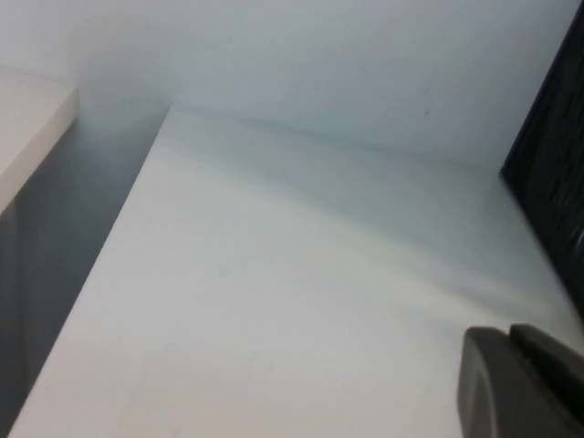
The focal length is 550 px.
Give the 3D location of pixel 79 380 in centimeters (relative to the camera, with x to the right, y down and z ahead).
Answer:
(-10.8, 8.0, 28.8)

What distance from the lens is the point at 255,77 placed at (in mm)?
551

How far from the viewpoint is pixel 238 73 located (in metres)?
0.548

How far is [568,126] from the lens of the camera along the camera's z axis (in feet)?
1.622

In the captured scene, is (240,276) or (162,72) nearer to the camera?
(240,276)

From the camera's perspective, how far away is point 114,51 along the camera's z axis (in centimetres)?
53.2

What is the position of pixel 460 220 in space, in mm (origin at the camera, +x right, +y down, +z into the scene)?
(159, -5, 512)

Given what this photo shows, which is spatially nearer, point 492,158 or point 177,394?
point 177,394

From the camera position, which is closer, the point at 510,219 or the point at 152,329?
the point at 152,329

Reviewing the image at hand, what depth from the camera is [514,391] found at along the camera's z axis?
8.3 cm

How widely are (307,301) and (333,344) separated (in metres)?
0.039

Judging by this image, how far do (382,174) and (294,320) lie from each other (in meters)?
0.243

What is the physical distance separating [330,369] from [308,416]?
3.8 cm

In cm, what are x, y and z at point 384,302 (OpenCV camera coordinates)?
(6.8, 5.4, 39.3)

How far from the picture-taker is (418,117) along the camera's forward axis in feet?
1.901

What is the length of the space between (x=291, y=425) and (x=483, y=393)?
0.703 feet

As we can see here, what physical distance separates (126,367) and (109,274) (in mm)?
77

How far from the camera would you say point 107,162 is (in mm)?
599

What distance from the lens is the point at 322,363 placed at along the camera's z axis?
1.095 ft

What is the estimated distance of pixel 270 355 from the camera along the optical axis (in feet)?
1.083

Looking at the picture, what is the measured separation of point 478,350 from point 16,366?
66.1 centimetres
